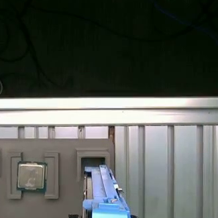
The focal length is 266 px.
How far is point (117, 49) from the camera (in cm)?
118.7
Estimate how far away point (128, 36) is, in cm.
118.7
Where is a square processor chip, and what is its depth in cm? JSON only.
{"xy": [31, 176], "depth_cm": 33.1}
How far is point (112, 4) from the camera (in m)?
1.182
